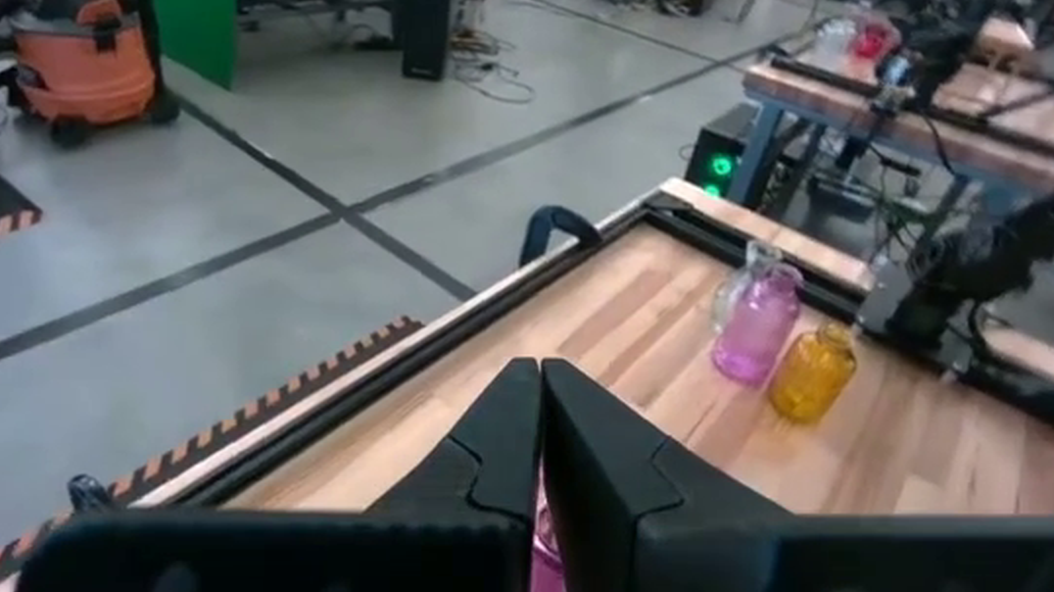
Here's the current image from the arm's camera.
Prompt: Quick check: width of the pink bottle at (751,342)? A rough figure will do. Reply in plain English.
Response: Measured across, the pink bottle at (751,342) comes to 0.06 m.

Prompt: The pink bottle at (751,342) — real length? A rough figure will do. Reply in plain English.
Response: The length of the pink bottle at (751,342) is about 0.13 m.

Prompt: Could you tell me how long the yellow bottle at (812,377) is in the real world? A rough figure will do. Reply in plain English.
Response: The maximum extent of the yellow bottle at (812,377) is roughly 0.11 m.

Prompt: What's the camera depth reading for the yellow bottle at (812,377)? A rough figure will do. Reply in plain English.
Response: The depth of the yellow bottle at (812,377) is 0.62 m.

